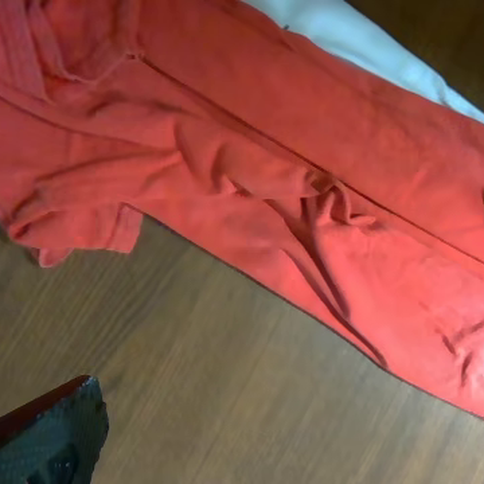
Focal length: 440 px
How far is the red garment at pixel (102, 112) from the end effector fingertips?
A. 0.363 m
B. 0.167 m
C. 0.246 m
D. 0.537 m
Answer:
C. 0.246 m
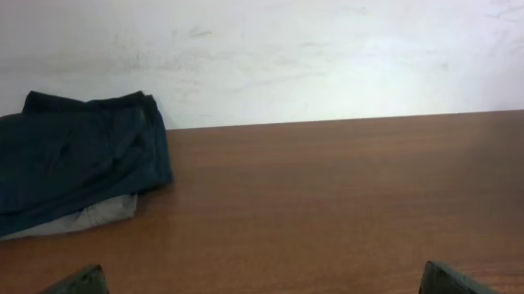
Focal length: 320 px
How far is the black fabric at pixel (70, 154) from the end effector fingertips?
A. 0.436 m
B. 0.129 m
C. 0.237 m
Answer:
A. 0.436 m
